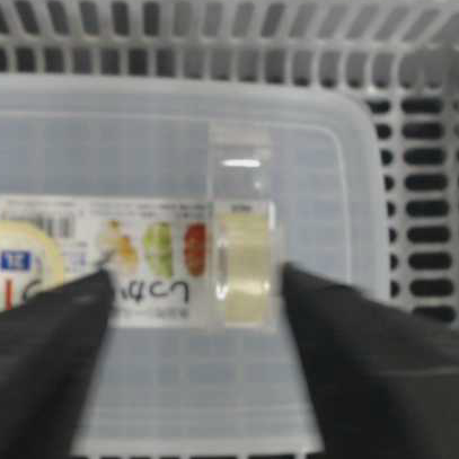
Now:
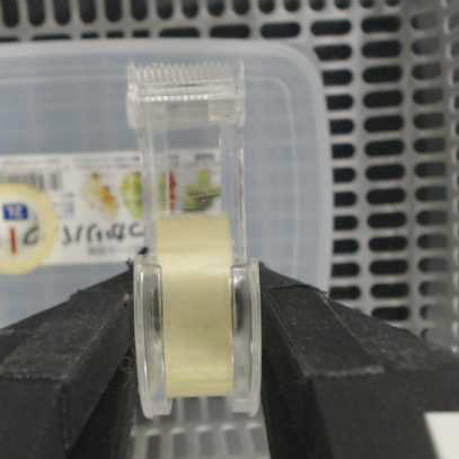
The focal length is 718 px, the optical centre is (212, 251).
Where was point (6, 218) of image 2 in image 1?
[3, 267]
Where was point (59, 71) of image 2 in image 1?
[81, 105]
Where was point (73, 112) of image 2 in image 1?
[94, 150]
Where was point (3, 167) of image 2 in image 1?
[7, 207]
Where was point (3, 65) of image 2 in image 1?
[19, 95]
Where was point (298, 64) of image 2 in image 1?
[349, 114]
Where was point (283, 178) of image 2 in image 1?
[331, 239]
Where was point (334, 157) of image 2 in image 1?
hidden
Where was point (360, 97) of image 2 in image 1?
[400, 178]
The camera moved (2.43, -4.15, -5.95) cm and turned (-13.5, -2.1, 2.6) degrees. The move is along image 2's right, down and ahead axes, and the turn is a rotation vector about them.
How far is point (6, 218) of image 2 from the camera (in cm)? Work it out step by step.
Same point in image 1: (3, 267)
Lens distortion: small
Without the rotation = (3, 267) rotated by (13.5, 2.1, -2.6) degrees = (24, 105)
Parallax in y = 105 - 218 = -113 px
Pixels from centre = 105 - 251 = -146 px
Depth = (focal length * move down - pixels from centre * move ahead) / parallax = (718 * (-4.15) - (-146) * (-5.95)) / (-113) = (-2979.7 - 868.7) / (-113) = -3848.4 / (-113) = 34.1 cm
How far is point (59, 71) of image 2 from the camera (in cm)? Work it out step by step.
Same point in image 1: (81, 105)
Lens distortion: small
Without the rotation = (81, 105) rotated by (13.5, 2.1, -2.6) degrees = (88, -76)
Parallax in y = -76 - 71 = -147 px
Pixels from centre = -76 - 251 = -327 px
Depth = (focal length * move down - pixels from centre * move ahead) / parallax = (718 * (-4.15) - (-327) * (-5.95)) / (-147) = (-2979.7 - 1945.65) / (-147) = -4925.35 / (-147) = 33.5 cm
